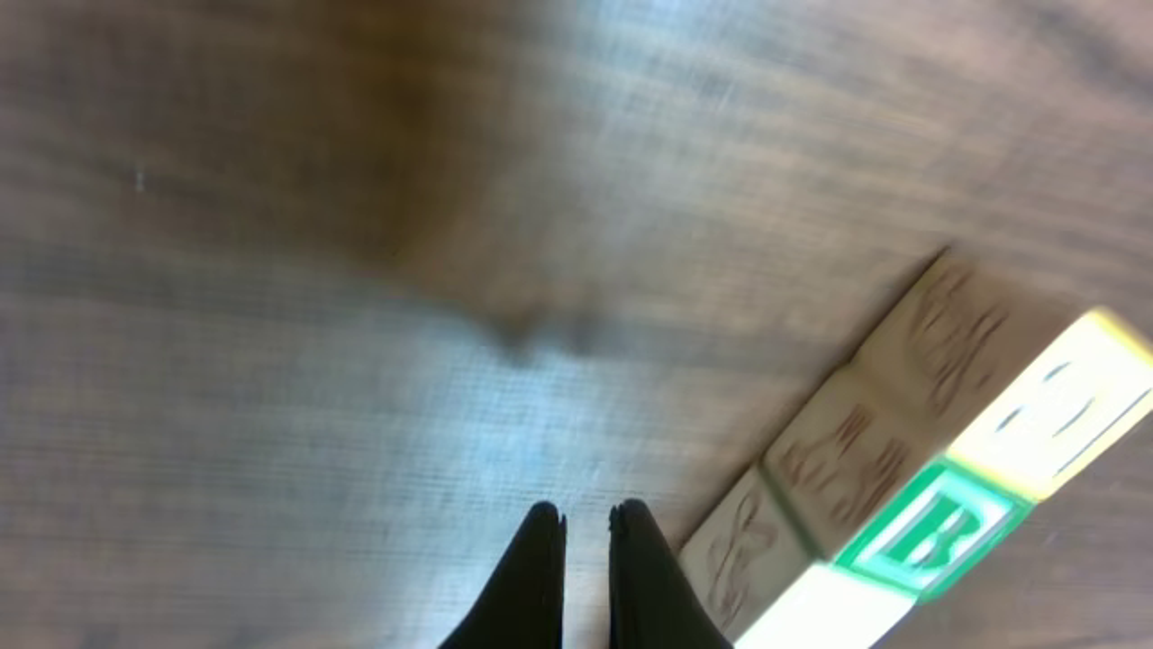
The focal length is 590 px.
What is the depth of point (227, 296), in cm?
9.9
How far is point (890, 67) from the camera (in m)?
0.097
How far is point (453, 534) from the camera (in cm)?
13.1
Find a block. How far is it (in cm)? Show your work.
Pixel: (1018, 372)
Edges: (940, 451), (1067, 307)
Span in pixels = √((1067 - 940)² + (451 - 307)²) = 192 px
Real span ≈ 3.0 cm
Depth = focal length · real span / span in pixels = 590 · 3.0 / 192 = 9.2 cm
